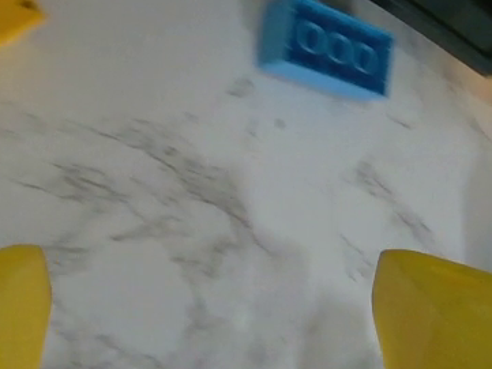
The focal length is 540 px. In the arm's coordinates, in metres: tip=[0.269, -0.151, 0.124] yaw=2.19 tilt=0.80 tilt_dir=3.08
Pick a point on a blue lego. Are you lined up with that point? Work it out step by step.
Blue lego: pixel (325, 46)
Spot straight below the gripper: (41, 210)
Gap right in the image ~ 0.116 m
Gap up in the image ~ 0.068 m
Image right, in the arm's axes = (cos(yaw), sin(yaw)) = (cos(2.19), sin(2.19)) = (-0.580, 0.814)
Image up, in the arm's axes = (-sin(yaw), cos(yaw)) = (-0.814, -0.580)
Move = gap right * image right + gap up * image up = 0.116 * (-0.580, 0.814) + 0.068 * (-0.814, -0.580) = (-0.123, 0.055) m
New position = tip + move = (0.269, -0.151) + (-0.123, 0.055) = (0.146, -0.096) m
Distance to move = sqrt((-0.123)**2 + 0.055**2) = 0.135 m
Lined up (within 0.02 m)? 0.135 >= 0.02, so no
